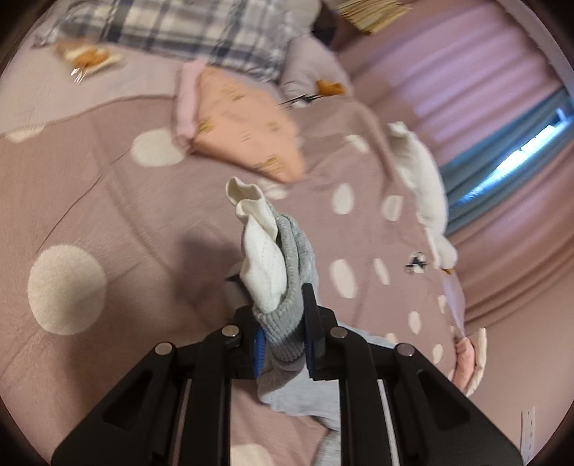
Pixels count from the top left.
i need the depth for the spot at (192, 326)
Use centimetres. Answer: 15.7 cm
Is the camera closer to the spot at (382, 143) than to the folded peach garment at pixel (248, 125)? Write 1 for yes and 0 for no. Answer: 0
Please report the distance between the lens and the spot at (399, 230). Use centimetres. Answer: 56.0 cm
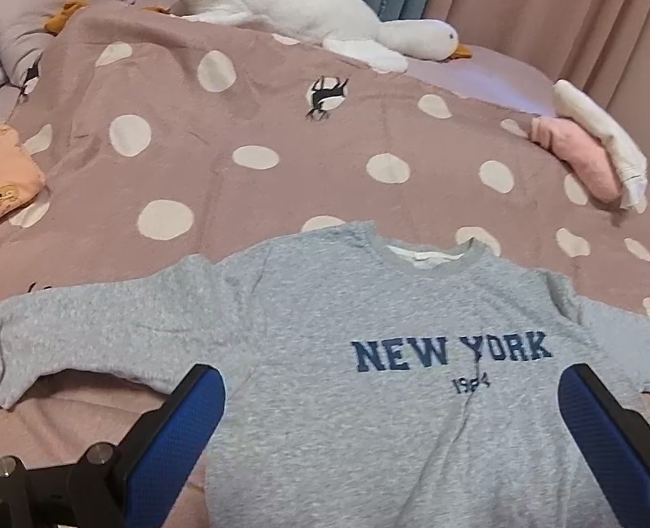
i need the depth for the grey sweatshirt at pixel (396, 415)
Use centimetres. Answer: 30.3 cm
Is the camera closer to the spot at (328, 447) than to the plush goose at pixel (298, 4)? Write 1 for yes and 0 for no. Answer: 1
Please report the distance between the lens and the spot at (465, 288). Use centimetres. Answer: 42.7 cm
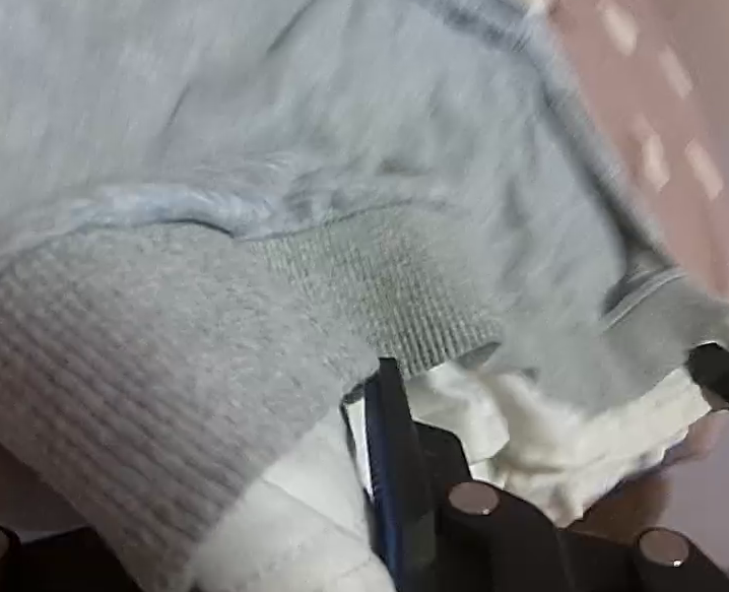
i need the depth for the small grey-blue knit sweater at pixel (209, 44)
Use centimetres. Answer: 16.2 cm
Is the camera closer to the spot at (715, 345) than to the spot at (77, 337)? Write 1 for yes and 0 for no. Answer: 0
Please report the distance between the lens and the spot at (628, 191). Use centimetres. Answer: 33.9 cm
